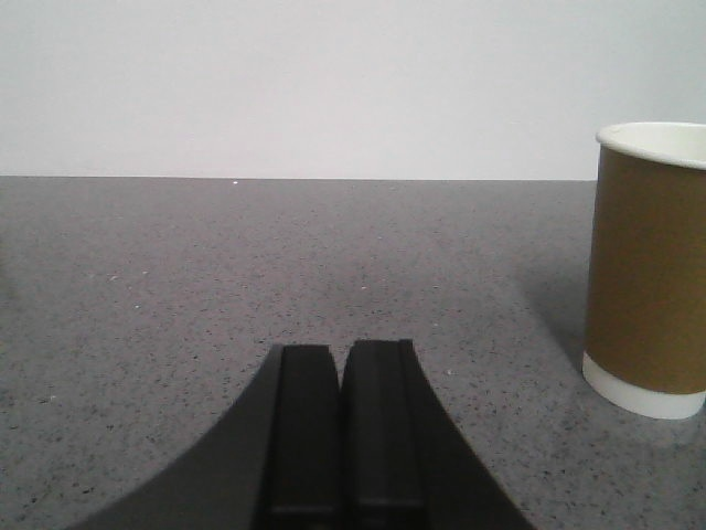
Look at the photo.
Less than 95 centimetres between the lens and the spot at pixel (546, 60)? Answer yes or no.

yes

Less than 50 centimetres between the lens and the spot at pixel (149, 118)? Answer yes or no.

no

Less than 17 centimetres between the lens and the spot at pixel (36, 490)? Answer yes or no.

no

Less than 40 centimetres between the lens and the spot at pixel (316, 103)? Answer yes or no.

no

